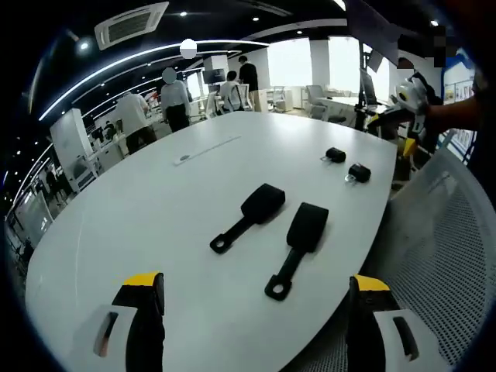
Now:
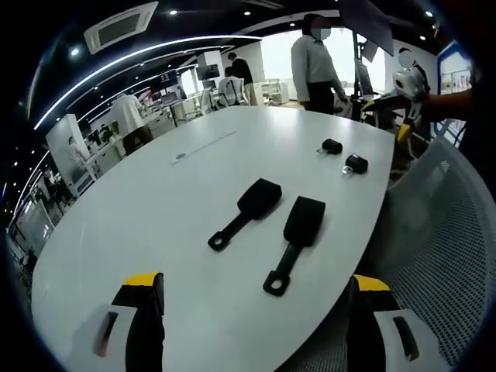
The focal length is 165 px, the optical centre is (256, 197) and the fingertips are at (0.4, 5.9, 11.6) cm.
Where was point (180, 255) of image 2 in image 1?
[180, 257]
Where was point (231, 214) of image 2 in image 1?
[234, 217]
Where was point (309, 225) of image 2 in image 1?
[312, 231]
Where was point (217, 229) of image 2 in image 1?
[219, 231]
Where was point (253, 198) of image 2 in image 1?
[256, 203]
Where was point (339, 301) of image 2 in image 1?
[339, 307]
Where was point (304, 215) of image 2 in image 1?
[307, 221]
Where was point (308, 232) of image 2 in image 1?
[311, 238]
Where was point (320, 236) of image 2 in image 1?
[322, 242]
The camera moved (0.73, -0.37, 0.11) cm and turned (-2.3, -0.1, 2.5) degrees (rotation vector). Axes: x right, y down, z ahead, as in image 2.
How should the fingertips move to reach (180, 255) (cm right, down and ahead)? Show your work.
Match in image 1: (180, 257)
Lens distortion: too large to triangulate
Depth by eye ≈ 24.9 cm
Right of the camera ≈ -13.0 cm
Down from the camera ≈ 9.9 cm
From the fingertips = (right, down, depth) - fingertips = (-13.0, 9.9, 24.9) - (0.4, 5.9, 11.6) = (-13.4, 4.0, 13.3) cm
Is that point where the fingertips would close? no
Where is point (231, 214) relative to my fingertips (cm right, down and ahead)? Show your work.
Match in image 1: (234, 217)
Lens distortion: small
With the camera's turn undone = (234, 217) rotated by (2.3, 0.1, -2.5) degrees = (235, 211)
Parallax in x = 235 - 231 = 4 px, too small to triangulate
Depth by eye ≈ 30.5 cm
Right of the camera = (x - centre x) · depth / focal length = (231 - 256) · 30.5 / 165 = -4.6 cm
Down from the camera = (y - centre y) · depth / focal length = (214 - 197) · 30.5 / 165 = 3.1 cm
From the fingertips = (right, down, depth) - fingertips = (-4.6, 3.1, 30.5) - (0.4, 5.9, 11.6) = (-5.0, -2.8, 18.9) cm
Is that point where the fingertips would close? no
